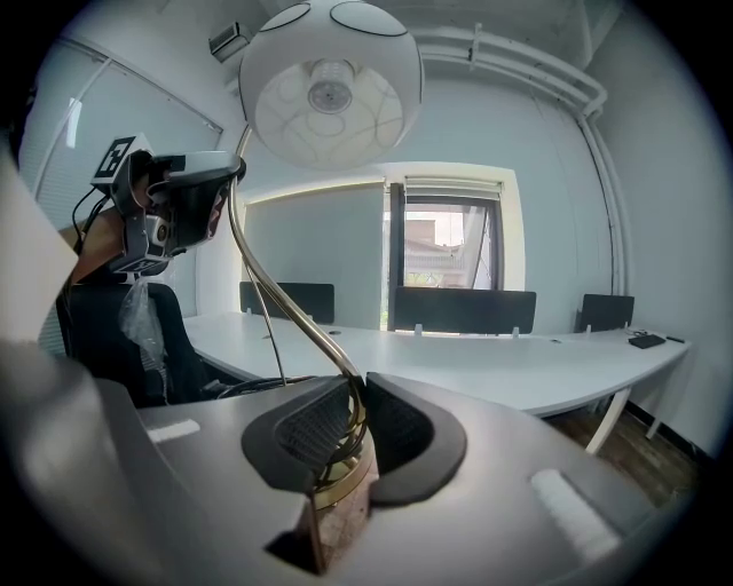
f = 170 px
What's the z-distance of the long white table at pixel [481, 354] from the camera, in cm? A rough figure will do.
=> about 60 cm
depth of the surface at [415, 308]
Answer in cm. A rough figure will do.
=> about 86 cm
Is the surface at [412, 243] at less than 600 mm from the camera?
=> no
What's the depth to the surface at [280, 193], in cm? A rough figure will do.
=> about 119 cm
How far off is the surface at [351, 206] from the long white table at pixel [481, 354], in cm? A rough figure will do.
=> about 111 cm
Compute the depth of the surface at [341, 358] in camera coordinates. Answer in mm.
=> about 100 mm
